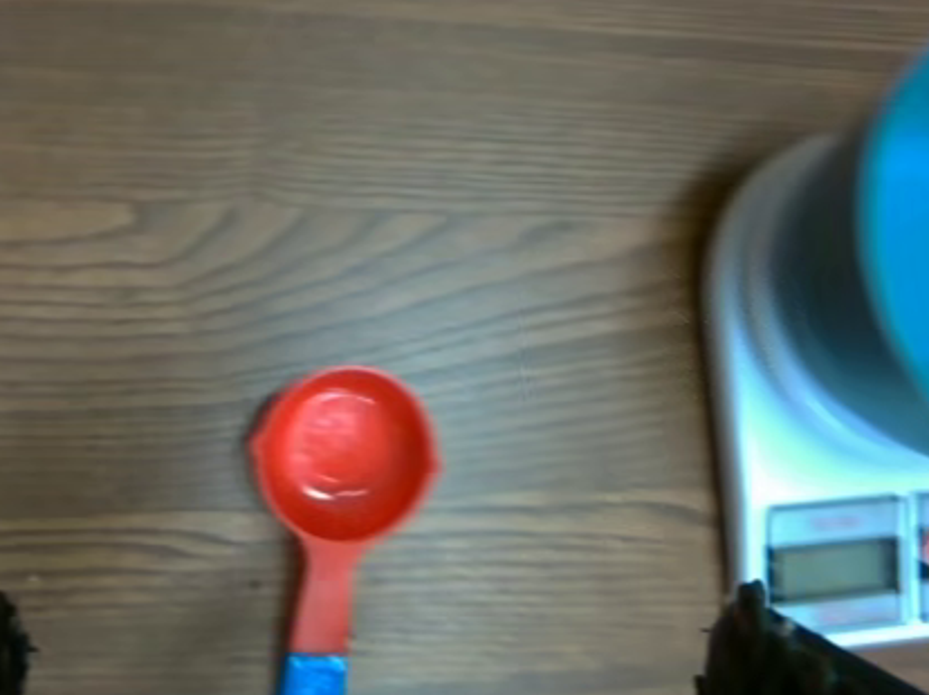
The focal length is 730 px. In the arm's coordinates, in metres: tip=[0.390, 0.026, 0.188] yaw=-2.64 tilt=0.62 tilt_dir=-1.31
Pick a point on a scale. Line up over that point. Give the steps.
Scale: pixel (896, 543)
Where the gripper would land: (294, 538)
Error right in the image: about 0.255 m
Error up in the image: about -0.004 m
Image right, in the arm's axes = (cos(yaw), sin(yaw)) = (cos(-2.64), sin(-2.64)) = (-0.877, -0.481)
Image up, in the arm's axes = (-sin(yaw), cos(yaw)) = (0.481, -0.877)
Move = error right * image right + error up * image up = 0.255 * (-0.877, -0.481) + (-0.004) * (0.481, -0.877) = (-0.226, -0.119) m
Target = tip + move = (0.390, 0.026) + (-0.226, -0.119) = (0.164, -0.093) m
Length of the move = sqrt((-0.226)^2 + (-0.119)^2) = 0.255 m
Lined up to begin with (within 0.02 m)? 0.255 >= 0.02, so no
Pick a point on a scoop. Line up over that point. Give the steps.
Scoop: pixel (342, 449)
Where the gripper would land: (294, 538)
Error right in the image: about 0.018 m
Error up in the image: about 0.033 m
Image right, in the arm's axes = (cos(yaw), sin(yaw)) = (cos(-2.64), sin(-2.64)) = (-0.877, -0.481)
Image up, in the arm's axes = (-sin(yaw), cos(yaw)) = (0.481, -0.877)
Move = error right * image right + error up * image up = 0.018 * (-0.877, -0.481) + 0.033 * (0.481, -0.877) = (0.000, -0.038) m
Target = tip + move = (0.390, 0.026) + (0.000, -0.038) = (0.390, -0.012) m
Length of the move = sqrt(0.000^2 + (-0.038)^2) = 0.038 m
Lined up to begin with (within 0.02 m)? 0.038 >= 0.02, so no
